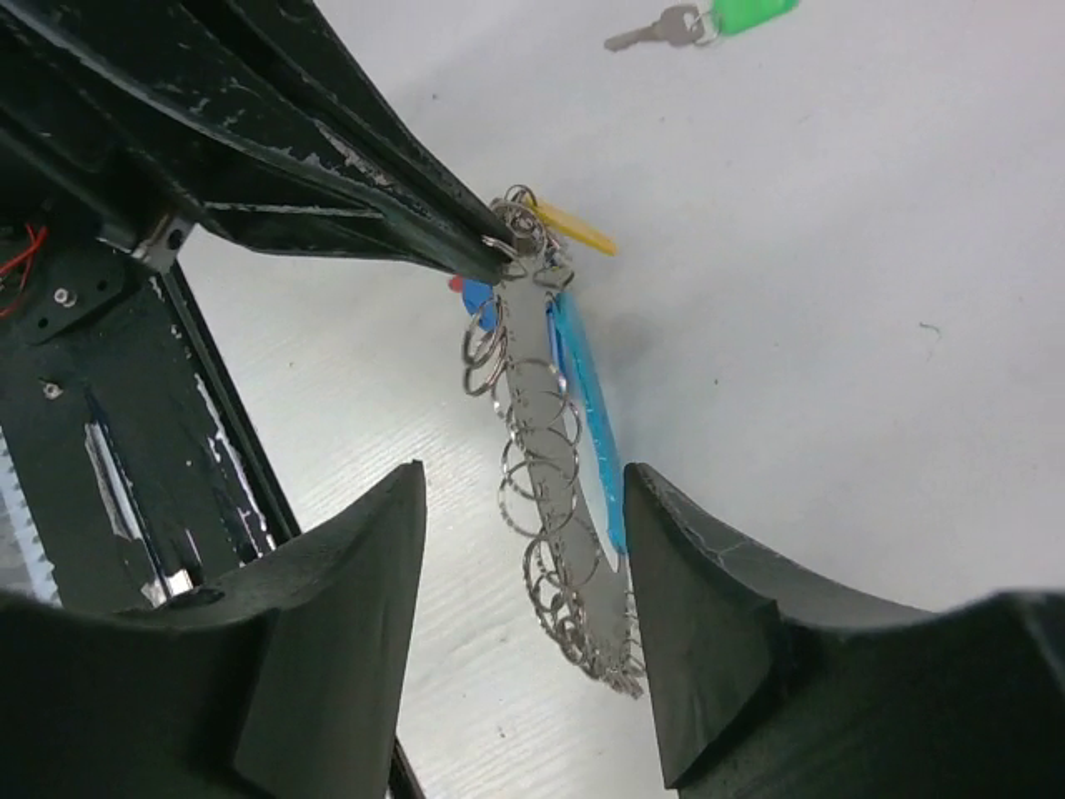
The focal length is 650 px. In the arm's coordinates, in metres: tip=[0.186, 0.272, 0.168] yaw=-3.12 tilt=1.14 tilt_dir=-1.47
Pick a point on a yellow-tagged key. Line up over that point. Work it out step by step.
Yellow-tagged key: pixel (568, 217)
Spot straight below the gripper: (580, 519)
Offset right in the image ≈ -0.002 m
Offset up in the image ≈ 0.143 m
Image right, in the arm's axes = (cos(yaw), sin(yaw)) = (cos(-3.12), sin(-3.12)) = (-1.000, -0.022)
Image up, in the arm's axes = (-sin(yaw), cos(yaw)) = (0.022, -1.000)
Move = offset right × image right + offset up × image up = -0.002 × (-1.000, -0.022) + 0.143 × (0.022, -1.000) = (0.005, -0.143) m
Goal = tip + move = (0.186, 0.272) + (0.005, -0.143) = (0.191, 0.129) m
Length of the move = √(0.005² + (-0.143)²) = 0.143 m
Lined up already (within 0.02 m)? 0.143 ≥ 0.02, so no
